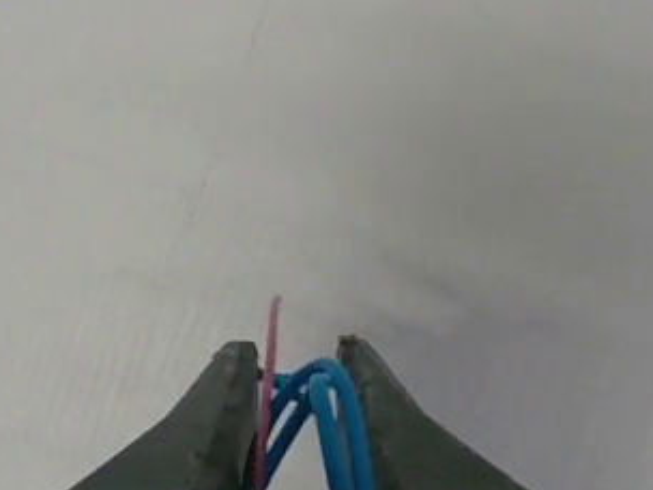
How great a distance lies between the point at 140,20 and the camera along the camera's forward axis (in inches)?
9.12

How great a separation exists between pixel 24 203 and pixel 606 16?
0.482 ft

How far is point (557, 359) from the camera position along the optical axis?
0.194m

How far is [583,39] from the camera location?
0.662 feet

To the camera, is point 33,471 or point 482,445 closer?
point 482,445

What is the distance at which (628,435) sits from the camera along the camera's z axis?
188mm

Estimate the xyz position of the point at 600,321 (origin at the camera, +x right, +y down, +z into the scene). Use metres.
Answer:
(0.056, 0.016, 0.193)

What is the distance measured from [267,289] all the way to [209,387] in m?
0.096

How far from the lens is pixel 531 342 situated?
19.6cm

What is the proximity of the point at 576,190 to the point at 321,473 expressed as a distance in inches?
3.26

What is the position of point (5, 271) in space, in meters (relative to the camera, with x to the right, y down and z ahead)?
(-0.083, 0.007, 0.233)

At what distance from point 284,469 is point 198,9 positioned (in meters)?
0.113

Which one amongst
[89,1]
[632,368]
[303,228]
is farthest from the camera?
[89,1]

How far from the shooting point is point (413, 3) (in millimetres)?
213

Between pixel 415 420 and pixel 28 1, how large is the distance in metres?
0.183

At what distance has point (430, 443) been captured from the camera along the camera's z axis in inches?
3.88

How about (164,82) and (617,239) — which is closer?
(617,239)

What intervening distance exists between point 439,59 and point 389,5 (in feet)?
0.059

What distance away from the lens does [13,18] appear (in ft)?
0.795

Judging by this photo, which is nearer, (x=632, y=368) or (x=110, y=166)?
(x=632, y=368)

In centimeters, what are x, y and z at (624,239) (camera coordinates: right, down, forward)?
(6.1, -0.1, 19.4)

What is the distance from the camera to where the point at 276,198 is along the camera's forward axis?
216 mm

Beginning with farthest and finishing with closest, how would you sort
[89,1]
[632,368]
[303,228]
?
1. [89,1]
2. [303,228]
3. [632,368]
